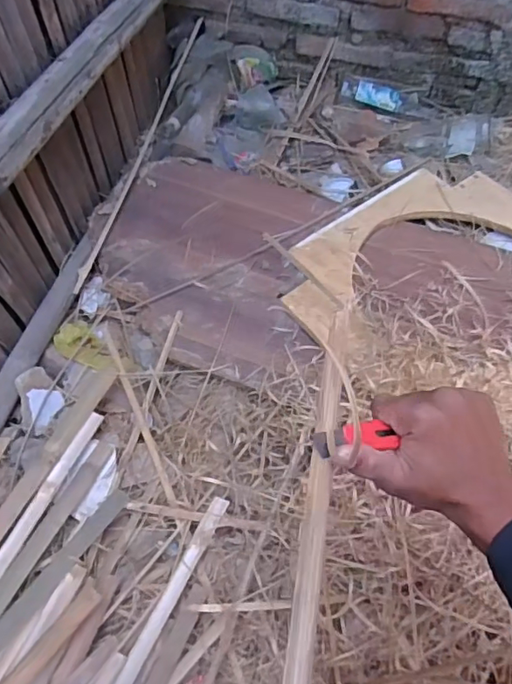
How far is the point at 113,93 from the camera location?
3.334 ft

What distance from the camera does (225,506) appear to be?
0.727 metres

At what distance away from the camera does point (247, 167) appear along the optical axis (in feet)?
3.609

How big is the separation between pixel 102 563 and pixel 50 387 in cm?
28.2

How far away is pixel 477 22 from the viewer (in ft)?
3.459

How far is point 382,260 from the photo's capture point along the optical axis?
94.5 cm

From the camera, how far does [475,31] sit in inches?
42.12

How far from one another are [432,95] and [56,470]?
1.085 meters

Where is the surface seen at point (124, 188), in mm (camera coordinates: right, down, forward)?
(-254, -296, 1037)

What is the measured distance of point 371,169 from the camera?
3.671 feet

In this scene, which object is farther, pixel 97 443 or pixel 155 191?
pixel 155 191

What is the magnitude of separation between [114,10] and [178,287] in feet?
1.531

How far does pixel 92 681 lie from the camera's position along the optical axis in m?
0.625

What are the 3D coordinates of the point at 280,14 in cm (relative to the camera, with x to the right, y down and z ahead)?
(5.3, -71.7, 117.8)

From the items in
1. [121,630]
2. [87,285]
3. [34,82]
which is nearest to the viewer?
[121,630]

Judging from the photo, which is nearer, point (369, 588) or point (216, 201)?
point (369, 588)

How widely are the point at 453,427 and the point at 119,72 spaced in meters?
0.952

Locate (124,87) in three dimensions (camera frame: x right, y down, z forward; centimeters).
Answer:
(-25.7, -49.6, 105.0)

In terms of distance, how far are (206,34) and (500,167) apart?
71.9cm

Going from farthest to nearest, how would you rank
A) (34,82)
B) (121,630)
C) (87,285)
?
(87,285) > (34,82) > (121,630)

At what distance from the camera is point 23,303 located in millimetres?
870

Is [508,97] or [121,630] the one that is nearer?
[121,630]

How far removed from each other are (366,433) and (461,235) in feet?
2.371
